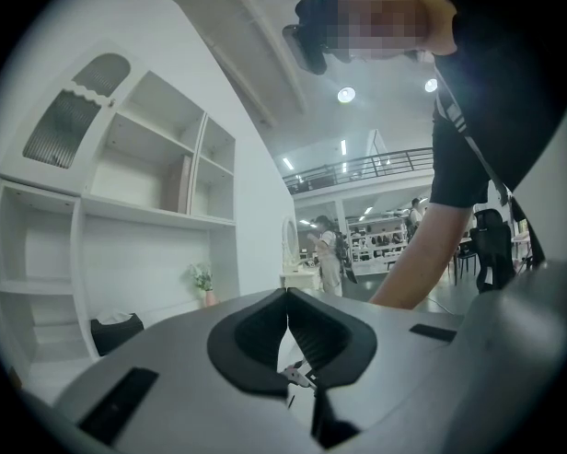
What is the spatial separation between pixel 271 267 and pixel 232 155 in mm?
1282

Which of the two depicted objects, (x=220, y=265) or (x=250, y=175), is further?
(x=250, y=175)

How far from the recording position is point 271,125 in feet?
14.612

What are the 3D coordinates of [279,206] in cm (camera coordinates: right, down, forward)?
(-6.8, -33.7, 227.8)

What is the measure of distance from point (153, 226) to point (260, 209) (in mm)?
1170

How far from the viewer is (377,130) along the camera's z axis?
3843 millimetres

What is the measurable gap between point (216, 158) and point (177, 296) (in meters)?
0.954

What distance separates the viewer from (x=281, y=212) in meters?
2.307

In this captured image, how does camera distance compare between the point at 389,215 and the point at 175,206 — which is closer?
the point at 175,206

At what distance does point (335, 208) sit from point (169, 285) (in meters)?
4.862

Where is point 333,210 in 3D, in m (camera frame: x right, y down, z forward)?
(1.793, -0.588, 4.776)

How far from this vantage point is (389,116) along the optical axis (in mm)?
3365

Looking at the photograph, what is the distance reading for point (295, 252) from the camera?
2.418 metres

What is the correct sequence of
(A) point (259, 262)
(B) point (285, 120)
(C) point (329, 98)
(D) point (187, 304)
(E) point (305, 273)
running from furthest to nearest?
(B) point (285, 120)
(C) point (329, 98)
(E) point (305, 273)
(A) point (259, 262)
(D) point (187, 304)

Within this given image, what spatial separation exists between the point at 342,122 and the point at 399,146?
2395mm

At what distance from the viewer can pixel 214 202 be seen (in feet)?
2.869

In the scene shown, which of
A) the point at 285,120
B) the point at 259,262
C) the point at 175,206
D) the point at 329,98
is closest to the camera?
the point at 175,206

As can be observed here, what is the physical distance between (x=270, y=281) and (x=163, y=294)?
3.787 ft

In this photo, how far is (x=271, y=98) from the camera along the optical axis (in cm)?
364.5

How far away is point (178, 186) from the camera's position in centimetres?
50.6

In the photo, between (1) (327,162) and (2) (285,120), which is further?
(1) (327,162)

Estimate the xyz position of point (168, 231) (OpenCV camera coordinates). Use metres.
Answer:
(-0.621, 0.029, 0.628)

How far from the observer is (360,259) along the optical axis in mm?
4444
